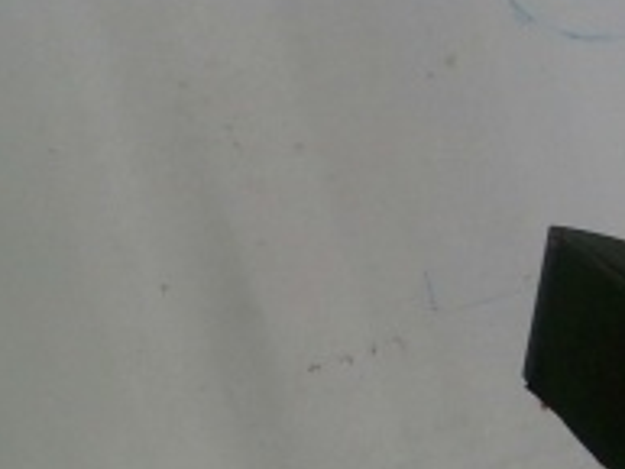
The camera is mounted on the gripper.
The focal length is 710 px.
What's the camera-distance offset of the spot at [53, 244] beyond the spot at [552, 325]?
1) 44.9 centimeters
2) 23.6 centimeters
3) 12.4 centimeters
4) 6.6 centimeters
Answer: 3)
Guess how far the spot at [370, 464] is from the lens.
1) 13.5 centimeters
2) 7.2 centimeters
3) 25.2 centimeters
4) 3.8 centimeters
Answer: 3)
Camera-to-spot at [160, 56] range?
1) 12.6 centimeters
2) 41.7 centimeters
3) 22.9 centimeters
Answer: 3)
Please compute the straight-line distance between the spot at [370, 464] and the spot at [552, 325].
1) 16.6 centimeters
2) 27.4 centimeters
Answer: 1)
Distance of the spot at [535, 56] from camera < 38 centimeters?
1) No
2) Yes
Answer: 2)
